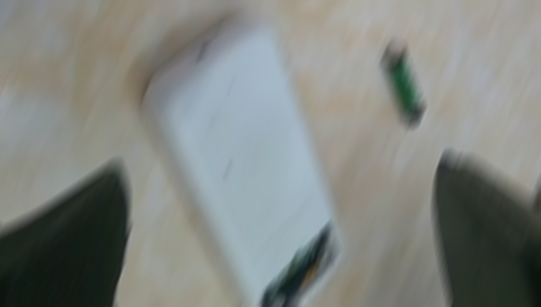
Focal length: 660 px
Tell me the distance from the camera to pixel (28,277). 0.09 m.
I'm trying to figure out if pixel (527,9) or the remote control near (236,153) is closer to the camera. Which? The remote control near (236,153).
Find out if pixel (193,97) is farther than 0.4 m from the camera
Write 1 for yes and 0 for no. 0
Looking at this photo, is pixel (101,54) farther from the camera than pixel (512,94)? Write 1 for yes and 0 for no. 0
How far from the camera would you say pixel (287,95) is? 0.25 m.
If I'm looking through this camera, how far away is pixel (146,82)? 0.23 m.
